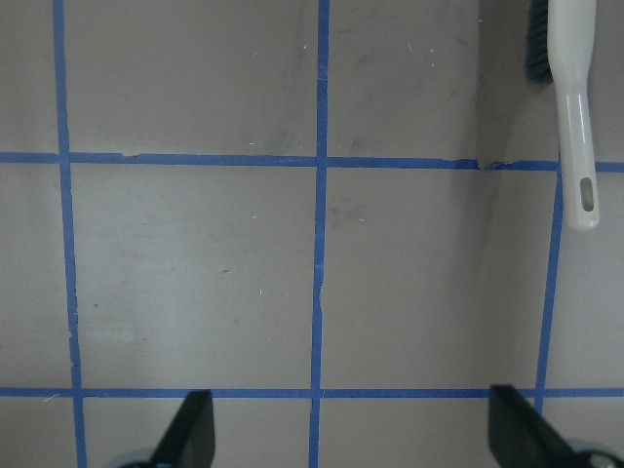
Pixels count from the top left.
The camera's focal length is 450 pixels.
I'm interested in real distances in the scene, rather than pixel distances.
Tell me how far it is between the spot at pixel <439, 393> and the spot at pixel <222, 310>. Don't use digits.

Twenty-four centimetres

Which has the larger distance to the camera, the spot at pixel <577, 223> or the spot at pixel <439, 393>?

The spot at pixel <439, 393>

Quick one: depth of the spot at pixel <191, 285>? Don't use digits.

Forty-five centimetres

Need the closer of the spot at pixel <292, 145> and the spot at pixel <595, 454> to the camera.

The spot at pixel <595, 454>

